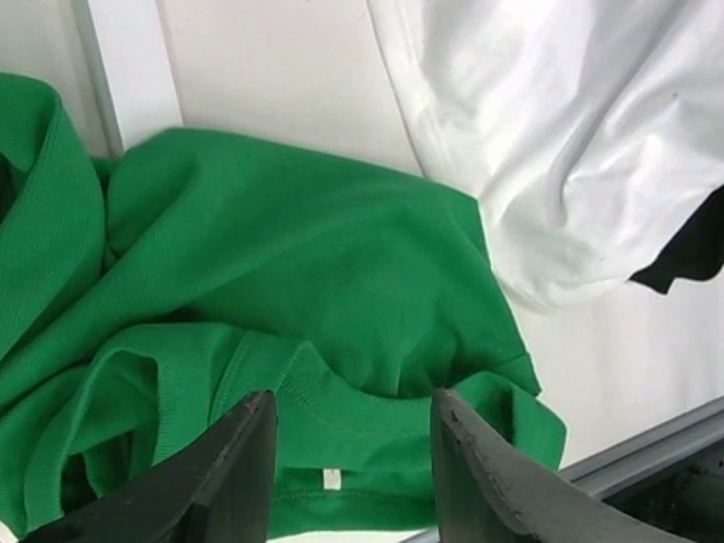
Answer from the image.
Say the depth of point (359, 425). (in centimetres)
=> In this image, the depth of point (359, 425) is roughly 33.1 centimeters.
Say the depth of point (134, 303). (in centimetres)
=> In this image, the depth of point (134, 303) is roughly 27.0 centimeters.
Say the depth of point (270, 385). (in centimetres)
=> In this image, the depth of point (270, 385) is roughly 28.1 centimeters.
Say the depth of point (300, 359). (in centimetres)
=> In this image, the depth of point (300, 359) is roughly 30.1 centimeters.
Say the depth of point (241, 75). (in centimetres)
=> In this image, the depth of point (241, 75) is roughly 33.6 centimeters.
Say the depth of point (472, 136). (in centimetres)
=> In this image, the depth of point (472, 136) is roughly 39.5 centimeters.
